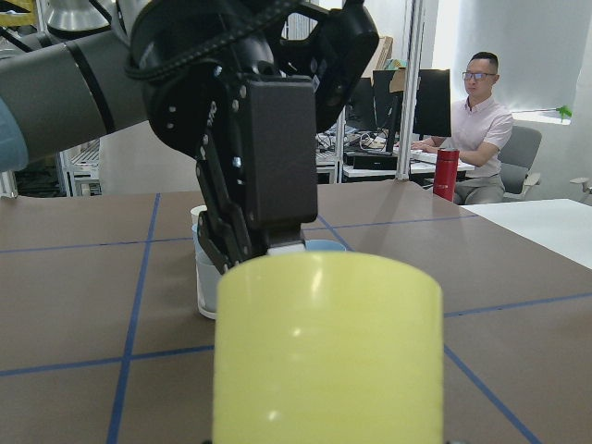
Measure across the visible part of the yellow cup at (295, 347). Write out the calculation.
True span ≈ 7.3 cm
Endpoints: (215, 347), (442, 347)
Span in pixels = 442 - 215 = 227 px
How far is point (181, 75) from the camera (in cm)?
23.5
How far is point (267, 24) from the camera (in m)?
0.22
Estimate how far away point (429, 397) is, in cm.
12.5
